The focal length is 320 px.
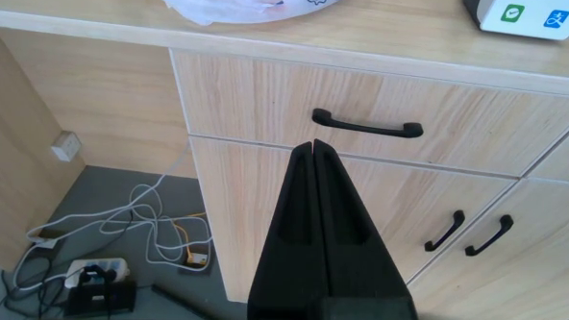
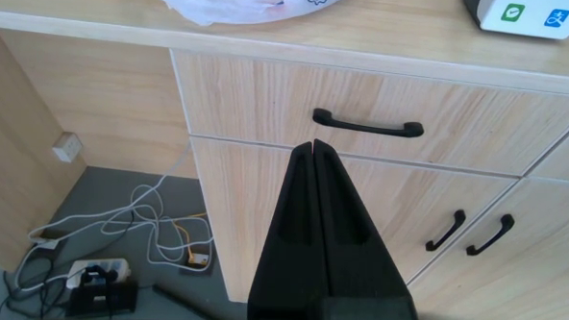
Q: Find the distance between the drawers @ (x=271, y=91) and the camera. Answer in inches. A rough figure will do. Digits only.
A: 13
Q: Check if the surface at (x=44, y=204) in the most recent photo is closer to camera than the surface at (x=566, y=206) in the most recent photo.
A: No
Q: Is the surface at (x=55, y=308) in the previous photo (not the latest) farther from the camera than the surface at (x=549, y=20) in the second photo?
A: Yes
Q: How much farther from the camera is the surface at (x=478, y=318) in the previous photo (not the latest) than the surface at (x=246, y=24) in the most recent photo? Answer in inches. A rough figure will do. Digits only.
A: 21
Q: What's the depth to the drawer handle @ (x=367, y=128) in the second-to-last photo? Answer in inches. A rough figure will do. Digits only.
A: 14
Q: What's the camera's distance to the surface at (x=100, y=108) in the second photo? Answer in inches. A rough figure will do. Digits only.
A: 43
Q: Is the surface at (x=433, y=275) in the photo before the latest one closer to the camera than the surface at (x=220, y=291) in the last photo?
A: Yes
